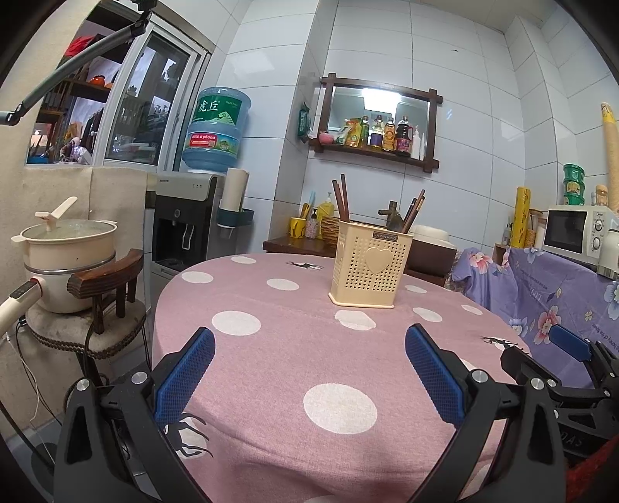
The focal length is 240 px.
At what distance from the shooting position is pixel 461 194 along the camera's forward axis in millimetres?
1177

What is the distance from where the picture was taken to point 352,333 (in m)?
0.337

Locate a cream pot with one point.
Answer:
[65, 247]

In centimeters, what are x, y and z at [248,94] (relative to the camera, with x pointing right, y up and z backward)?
(-31.3, 84.8, -97.1)

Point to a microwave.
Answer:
(576, 232)

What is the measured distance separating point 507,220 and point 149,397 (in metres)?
1.719

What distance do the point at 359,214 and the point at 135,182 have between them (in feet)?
3.880

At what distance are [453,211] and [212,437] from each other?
1.487 m

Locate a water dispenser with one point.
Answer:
(189, 216)

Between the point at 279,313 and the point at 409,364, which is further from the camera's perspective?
the point at 279,313

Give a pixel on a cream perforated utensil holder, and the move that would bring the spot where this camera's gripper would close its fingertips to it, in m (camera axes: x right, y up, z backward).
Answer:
[369, 264], offset (0.110, 0.025, -0.298)

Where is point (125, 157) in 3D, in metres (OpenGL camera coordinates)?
(-0.795, 0.440, -0.720)

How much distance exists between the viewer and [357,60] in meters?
1.153

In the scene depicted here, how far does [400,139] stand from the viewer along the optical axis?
43.63 inches

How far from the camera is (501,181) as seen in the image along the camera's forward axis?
108.1 centimetres

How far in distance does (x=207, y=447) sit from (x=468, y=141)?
169.5cm

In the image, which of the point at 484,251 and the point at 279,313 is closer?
the point at 279,313

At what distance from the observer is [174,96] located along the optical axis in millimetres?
801

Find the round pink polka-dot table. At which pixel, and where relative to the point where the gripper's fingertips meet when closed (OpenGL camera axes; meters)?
(294, 348), offset (-0.019, -0.074, -0.149)

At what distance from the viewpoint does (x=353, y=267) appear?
426 millimetres

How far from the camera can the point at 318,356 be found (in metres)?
0.269

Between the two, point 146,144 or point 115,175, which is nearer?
point 115,175
